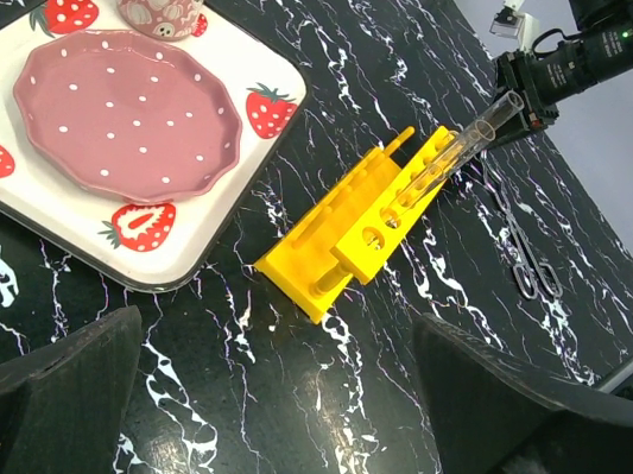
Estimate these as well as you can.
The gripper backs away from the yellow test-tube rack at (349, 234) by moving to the left.
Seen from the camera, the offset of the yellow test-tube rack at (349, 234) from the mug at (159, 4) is 174 mm to the right, 233 mm down and 89 mm back.
